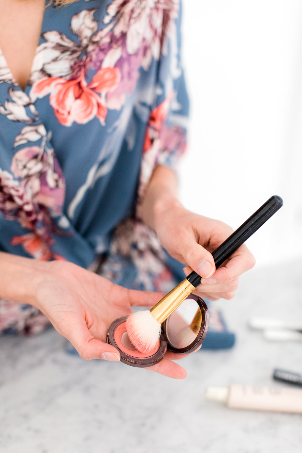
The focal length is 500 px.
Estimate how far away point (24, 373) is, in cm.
48.1
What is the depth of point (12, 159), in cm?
45.6
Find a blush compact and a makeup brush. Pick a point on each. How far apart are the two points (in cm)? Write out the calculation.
Blush compact: pixel (171, 335), depth ≈ 43.3 cm
Makeup brush: pixel (165, 306), depth ≈ 40.1 cm
Offset in the image plane ≈ 3.0 cm
Depth offset = 43.3 - 40.1 = 3.2 cm
Straight-line distance = √(offset in the image plane² + depth offset²) = √(3.0² + 3.2²) = 4.4 cm
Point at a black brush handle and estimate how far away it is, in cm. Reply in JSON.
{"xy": [241, 235], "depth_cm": 37.9}
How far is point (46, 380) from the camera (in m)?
0.473
